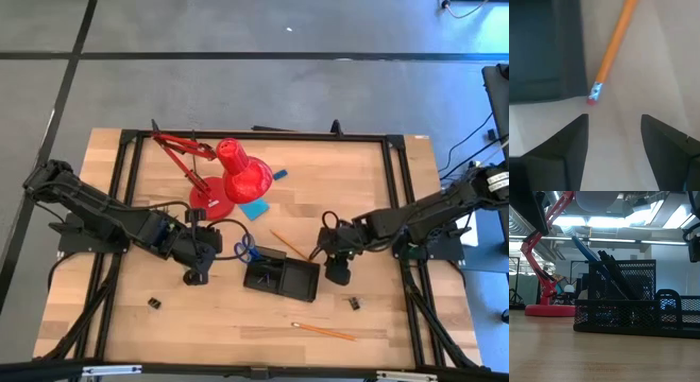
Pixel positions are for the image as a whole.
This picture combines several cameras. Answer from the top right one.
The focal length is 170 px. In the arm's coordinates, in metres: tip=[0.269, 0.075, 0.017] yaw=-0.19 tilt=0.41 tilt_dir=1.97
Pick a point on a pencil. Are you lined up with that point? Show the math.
Pencil: at (610, 50)
Going straight down, the gripper lands at: (622, 117)
Offset right in the image ~ -0.010 m
Offset up in the image ~ 0.053 m
Image right, in the arm's axes = (cos(yaw), sin(yaw)) = (cos(-0.19), sin(-0.19)) = (0.982, -0.189)
Image up, in the arm's axes = (-sin(yaw), cos(yaw)) = (0.189, 0.982)
Move = offset right * image right + offset up * image up = -0.010 * (0.982, -0.189) + 0.053 * (0.189, 0.982) = (0.000, 0.054) m
Target = tip + move = (0.269, 0.075) + (0.000, 0.054) = (0.269, 0.129) m
Distance to move = sqrt(0.000**2 + 0.054**2) = 0.054 m
Lined up (within 0.02 m)? 0.054 >= 0.02, so no
